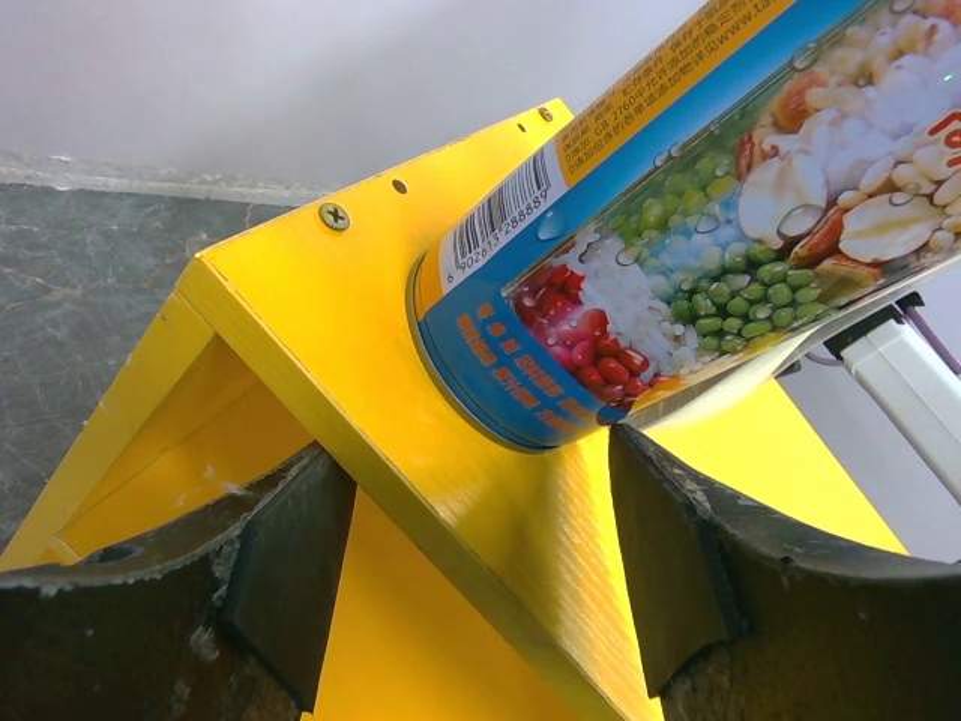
What depth would a depth sensor at the camera report for the can located at 706,226? A rough figure will do.
10 cm

